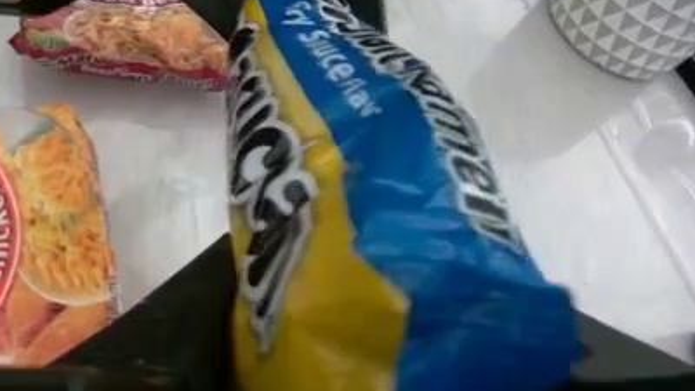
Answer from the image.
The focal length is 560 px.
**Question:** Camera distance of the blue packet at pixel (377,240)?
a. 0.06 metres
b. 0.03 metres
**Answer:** a

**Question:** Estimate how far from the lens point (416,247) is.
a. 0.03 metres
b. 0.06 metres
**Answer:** b

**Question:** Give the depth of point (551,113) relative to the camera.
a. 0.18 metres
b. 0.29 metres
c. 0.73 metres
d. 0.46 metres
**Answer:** d

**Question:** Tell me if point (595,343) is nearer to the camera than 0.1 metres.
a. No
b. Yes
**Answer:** b

